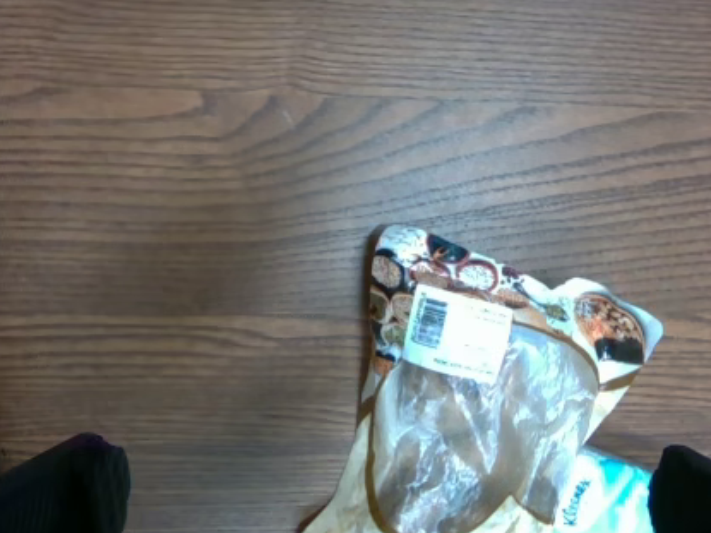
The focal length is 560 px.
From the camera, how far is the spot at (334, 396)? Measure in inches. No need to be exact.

12 in

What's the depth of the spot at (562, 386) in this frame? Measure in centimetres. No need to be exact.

27 cm

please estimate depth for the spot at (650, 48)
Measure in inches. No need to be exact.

12 in

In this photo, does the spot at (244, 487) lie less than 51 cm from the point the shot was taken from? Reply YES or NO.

YES

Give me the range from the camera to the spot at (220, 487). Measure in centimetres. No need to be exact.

31 cm

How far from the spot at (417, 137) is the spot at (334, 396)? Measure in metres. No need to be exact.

0.15 m

